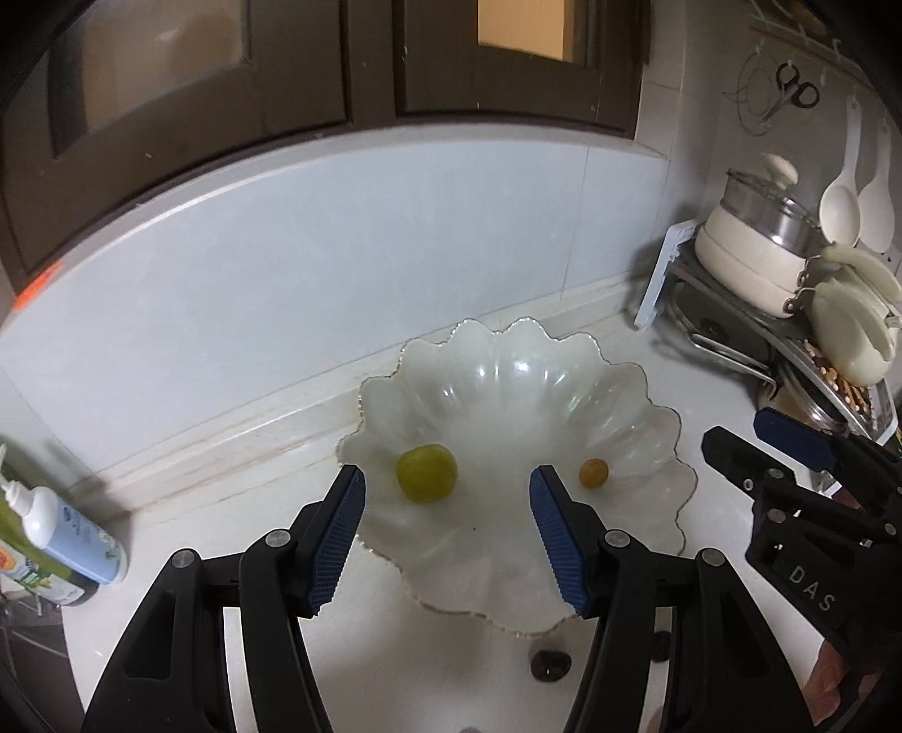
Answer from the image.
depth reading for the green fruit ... 25.7 cm
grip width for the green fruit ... 4.8 cm
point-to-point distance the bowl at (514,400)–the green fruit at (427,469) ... 13.4 cm
